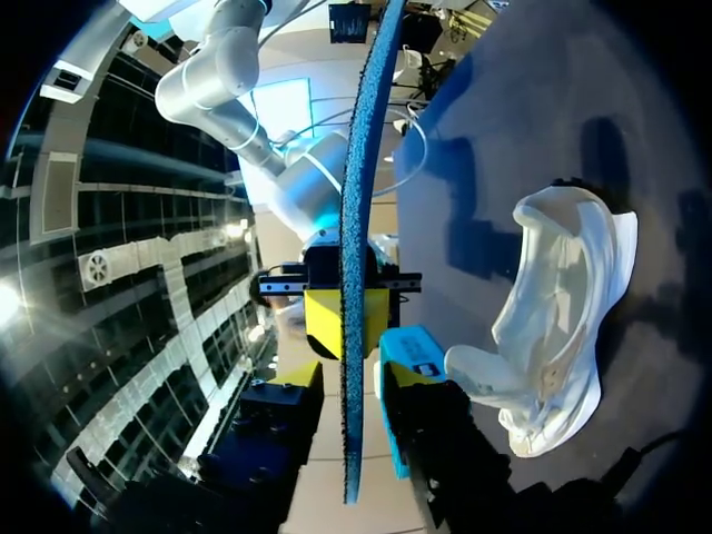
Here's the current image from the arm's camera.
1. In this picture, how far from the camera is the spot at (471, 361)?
Approx. 162 millimeters.
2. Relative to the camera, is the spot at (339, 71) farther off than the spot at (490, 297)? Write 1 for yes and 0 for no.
1
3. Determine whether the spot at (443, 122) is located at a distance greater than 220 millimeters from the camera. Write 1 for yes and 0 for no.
1
